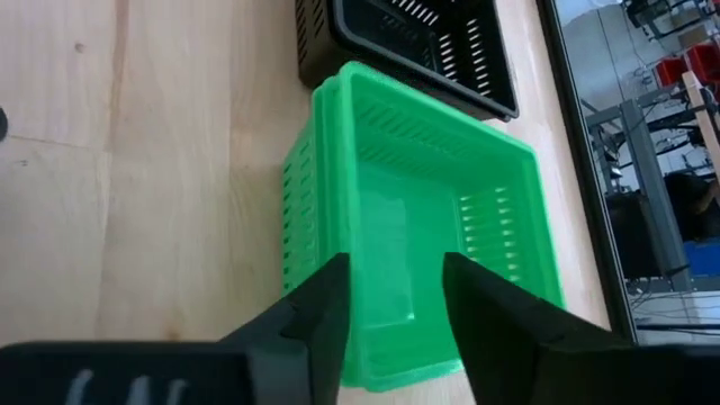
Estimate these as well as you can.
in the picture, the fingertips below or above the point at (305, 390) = above
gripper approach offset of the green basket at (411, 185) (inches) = 4.6
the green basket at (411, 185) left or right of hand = right
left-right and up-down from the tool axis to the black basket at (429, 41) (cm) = 4.6 right / 7.6 up
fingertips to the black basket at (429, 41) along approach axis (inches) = 8.6
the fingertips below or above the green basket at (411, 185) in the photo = below
